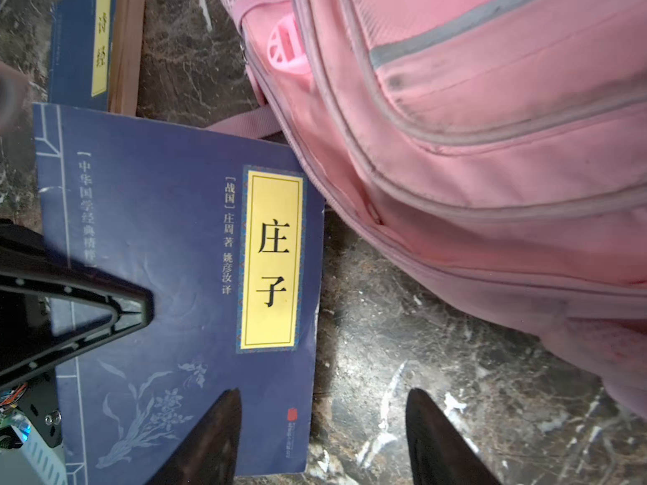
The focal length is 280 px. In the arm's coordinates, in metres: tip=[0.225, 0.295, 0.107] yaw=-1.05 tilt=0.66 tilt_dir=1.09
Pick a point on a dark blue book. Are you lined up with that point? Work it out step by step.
Dark blue book: at (183, 267)
Spot straight below the gripper: (373, 338)
Gap right in the picture ≈ -0.079 m
Gap up in the picture ≈ 0.044 m
Picture right, in the arm's axes = (cos(yaw), sin(yaw)) = (cos(-1.05), sin(-1.05)) = (0.498, -0.867)
Picture up, in the arm's axes = (-sin(yaw), cos(yaw)) = (0.867, 0.498)
Move = gap right * picture right + gap up * picture up = -0.079 * (0.498, -0.867) + 0.044 * (0.867, 0.498) = (-0.001, 0.090) m
New position = tip + move = (0.225, 0.295) + (-0.001, 0.090) = (0.224, 0.385) m
Length of the move = sqrt((-0.001)^2 + 0.090^2) = 0.090 m
Lined up (within 0.02 m)? 0.090 >= 0.02, so no
